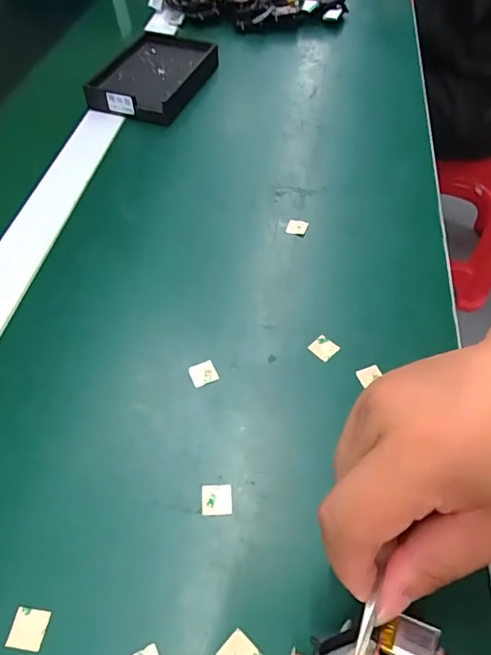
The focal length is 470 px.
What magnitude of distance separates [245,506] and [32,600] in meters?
0.108

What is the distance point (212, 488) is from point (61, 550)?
0.260ft

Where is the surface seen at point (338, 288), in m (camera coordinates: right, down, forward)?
(0.065, -0.027, 0.331)

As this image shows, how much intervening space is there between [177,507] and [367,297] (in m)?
0.185

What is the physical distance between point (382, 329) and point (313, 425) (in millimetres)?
88

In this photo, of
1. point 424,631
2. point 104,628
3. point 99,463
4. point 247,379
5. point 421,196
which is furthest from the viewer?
point 421,196

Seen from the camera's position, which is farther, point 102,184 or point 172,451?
point 102,184

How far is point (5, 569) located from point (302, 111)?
0.454 metres

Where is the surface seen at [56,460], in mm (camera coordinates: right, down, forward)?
(-104, 73, 258)

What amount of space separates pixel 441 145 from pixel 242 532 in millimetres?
954

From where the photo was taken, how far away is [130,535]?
0.236 metres

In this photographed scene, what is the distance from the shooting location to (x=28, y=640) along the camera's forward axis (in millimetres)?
208

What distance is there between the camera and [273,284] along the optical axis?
13.24 inches

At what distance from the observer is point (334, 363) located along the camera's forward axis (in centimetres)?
29.9

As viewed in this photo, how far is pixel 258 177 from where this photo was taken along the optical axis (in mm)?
416

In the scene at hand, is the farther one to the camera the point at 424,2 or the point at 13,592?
the point at 424,2

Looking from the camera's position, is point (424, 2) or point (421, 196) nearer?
point (421, 196)

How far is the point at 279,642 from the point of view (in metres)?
0.207

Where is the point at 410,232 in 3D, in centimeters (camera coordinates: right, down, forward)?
(12.9, -7.4, 36.6)

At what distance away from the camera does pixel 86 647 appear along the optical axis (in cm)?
20.7

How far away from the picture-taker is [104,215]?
38.1 centimetres

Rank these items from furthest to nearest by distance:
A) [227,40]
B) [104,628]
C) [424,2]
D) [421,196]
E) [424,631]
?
[424,2]
[227,40]
[421,196]
[104,628]
[424,631]

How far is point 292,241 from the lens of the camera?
366mm
